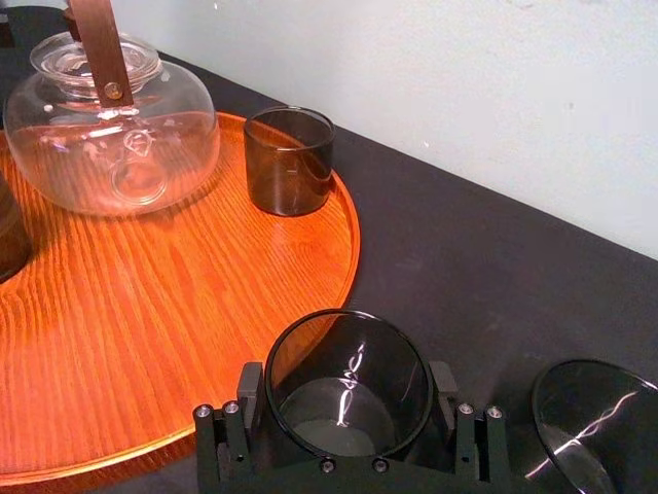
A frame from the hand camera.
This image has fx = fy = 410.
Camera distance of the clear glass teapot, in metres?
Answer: about 0.264m
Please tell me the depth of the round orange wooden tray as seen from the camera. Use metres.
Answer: about 0.225m
